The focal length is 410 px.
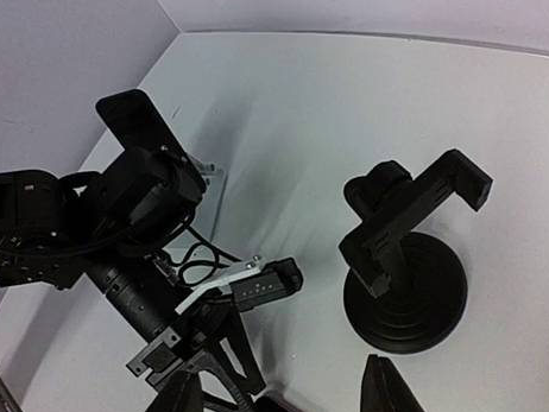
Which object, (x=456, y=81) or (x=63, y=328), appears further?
(x=63, y=328)

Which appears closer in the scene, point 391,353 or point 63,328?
point 391,353

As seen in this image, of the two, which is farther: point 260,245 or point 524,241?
point 260,245

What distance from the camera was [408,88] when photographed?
18.20 inches

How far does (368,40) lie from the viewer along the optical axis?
1.738 feet

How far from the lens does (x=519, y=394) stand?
26.8 cm

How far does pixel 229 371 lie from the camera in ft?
0.969

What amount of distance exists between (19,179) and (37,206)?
0.106 ft

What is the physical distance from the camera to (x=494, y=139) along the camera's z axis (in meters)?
0.384

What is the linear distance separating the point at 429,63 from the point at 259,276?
0.353 meters

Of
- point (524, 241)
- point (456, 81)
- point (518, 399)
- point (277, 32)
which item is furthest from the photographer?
point (277, 32)

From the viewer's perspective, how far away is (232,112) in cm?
57.1

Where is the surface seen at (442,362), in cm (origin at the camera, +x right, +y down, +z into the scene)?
(14.2, 13.4, 31.1)

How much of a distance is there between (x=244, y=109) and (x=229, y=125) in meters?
0.030

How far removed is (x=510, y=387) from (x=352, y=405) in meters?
0.136

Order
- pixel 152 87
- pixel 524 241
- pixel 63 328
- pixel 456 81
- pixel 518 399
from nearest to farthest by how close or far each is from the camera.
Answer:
pixel 518 399, pixel 524 241, pixel 456 81, pixel 63 328, pixel 152 87

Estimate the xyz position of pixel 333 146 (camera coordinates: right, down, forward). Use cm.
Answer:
(6.8, -6.9, 46.7)

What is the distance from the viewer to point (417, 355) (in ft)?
1.058

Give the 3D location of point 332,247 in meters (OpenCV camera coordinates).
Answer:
(0.058, 0.042, 0.408)

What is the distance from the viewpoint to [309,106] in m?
0.514

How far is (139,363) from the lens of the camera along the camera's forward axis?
0.928 feet

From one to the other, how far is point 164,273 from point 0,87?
467 millimetres

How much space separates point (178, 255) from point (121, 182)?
215 mm
